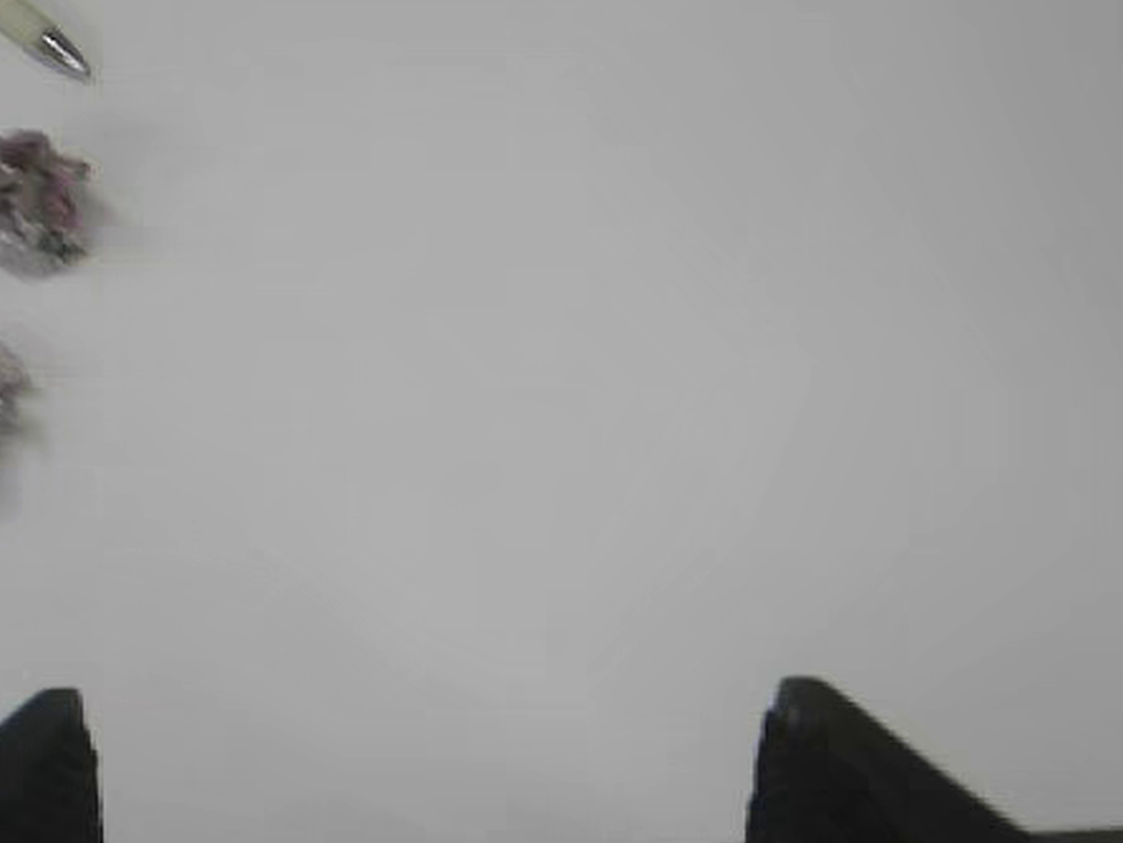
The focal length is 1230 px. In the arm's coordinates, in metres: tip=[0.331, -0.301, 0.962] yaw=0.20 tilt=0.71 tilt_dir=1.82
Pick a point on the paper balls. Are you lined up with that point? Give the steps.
Paper balls: at (26, 195)
Spot straight below the gripper: (435, 784)
Error right in the image ≈ -0.103 m
Error up in the image ≈ 0.147 m
Image right, in the arm's axes = (cos(yaw), sin(yaw)) = (cos(0.20), sin(0.20)) = (0.980, 0.199)
Image up, in the arm's axes = (-sin(yaw), cos(yaw)) = (-0.199, 0.980)
Move = error right * image right + error up * image up = -0.103 * (0.980, 0.199) + 0.147 * (-0.199, 0.980) = (-0.130, 0.124) m
Goal = tip + move = (0.331, -0.301) + (-0.130, 0.124) = (0.201, -0.177) m
Distance to move = sqrt((-0.130)^2 + 0.124^2) = 0.180 m
Lined up (within 0.02 m)? 0.180 >= 0.02, so no
